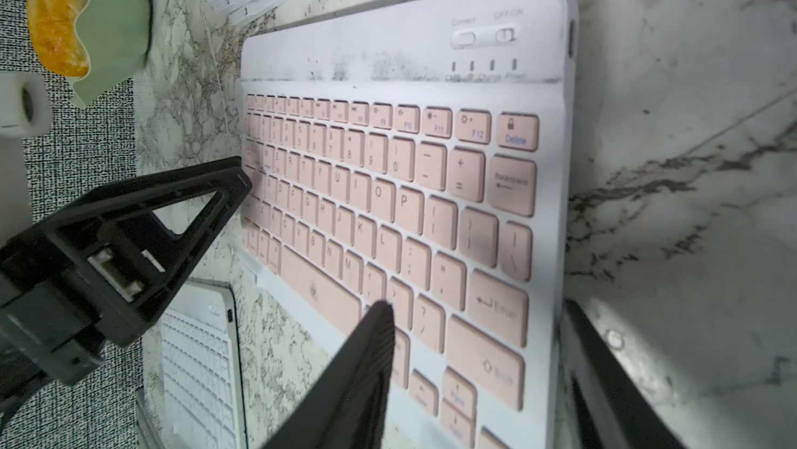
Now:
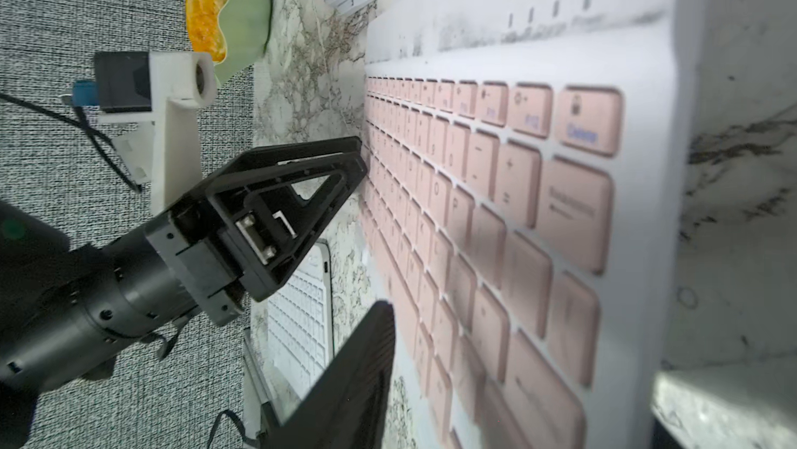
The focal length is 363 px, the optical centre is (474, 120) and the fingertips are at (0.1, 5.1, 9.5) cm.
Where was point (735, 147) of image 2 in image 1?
[652, 183]
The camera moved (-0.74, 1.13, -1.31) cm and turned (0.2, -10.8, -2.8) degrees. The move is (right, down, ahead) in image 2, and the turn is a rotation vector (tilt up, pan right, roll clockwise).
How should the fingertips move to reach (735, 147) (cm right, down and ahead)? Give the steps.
Same point in image 1: (652, 183)
Lens distortion: small
Corrected for the turn = (652, 183) rotated by (-0.2, 10.8, 2.8) degrees = (743, 204)
Disparity in y = 204 - 147 = 57 px
Pixels from centre = 204 - 120 = 84 px
Depth = (focal length · move down - pixels from centre · move ahead) / disparity = (363 · 1.13 - 84 · (-1.31)) / 57 = (410.19 - (-110.04)) / 57 = 520.23 / 57 = 9.1 cm
Right of the camera = (x - centre x) · depth / focal length = (735 - 474) · 9.1 / 363 = 6.5 cm
Down from the camera = (y - centre y) · depth / focal length = (147 - 120) · 9.1 / 363 = 0.7 cm
From the fingertips = (right, down, depth) - fingertips = (6.5, 0.7, 9.1) - (0.1, 5.1, 9.5) = (6.4, -4.4, -0.4) cm
Between the fingers? no
